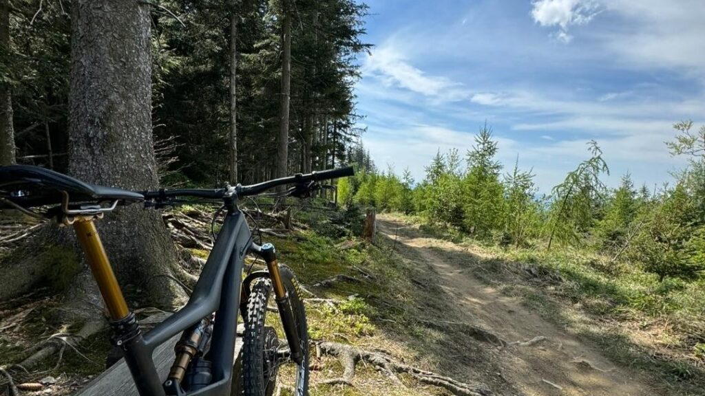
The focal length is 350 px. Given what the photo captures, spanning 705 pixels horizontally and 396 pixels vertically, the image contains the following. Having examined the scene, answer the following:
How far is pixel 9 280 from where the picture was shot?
133 inches

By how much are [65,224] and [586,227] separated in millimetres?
16906

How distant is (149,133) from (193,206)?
17.5 ft

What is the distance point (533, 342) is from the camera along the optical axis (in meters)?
6.48

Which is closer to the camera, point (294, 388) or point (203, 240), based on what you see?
point (294, 388)

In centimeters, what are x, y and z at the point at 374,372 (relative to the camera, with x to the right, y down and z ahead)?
(24, 187, 372)

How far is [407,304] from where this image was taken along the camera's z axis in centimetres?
674

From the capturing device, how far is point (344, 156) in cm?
2962

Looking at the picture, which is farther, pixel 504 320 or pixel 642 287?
pixel 642 287

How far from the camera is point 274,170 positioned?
26484 mm

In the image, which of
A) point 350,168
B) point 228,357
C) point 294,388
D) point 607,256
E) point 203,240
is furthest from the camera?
point 607,256

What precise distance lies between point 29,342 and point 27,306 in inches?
21.0

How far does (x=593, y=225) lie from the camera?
19.1 metres

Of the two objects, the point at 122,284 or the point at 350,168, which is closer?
the point at 350,168

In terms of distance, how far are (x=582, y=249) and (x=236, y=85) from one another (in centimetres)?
1957

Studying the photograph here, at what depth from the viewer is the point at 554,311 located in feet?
27.1

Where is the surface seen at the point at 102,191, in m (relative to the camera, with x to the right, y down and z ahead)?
(-0.86, -0.02, 1.19)

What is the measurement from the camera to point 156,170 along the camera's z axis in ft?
12.8

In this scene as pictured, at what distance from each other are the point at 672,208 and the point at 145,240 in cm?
1599

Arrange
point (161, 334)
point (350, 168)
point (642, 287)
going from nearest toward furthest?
1. point (161, 334)
2. point (350, 168)
3. point (642, 287)

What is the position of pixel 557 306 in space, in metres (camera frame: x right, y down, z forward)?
(5.12, 2.71, 8.67)

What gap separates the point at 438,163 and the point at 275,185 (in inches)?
925

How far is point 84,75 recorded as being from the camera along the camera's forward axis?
11.0 feet
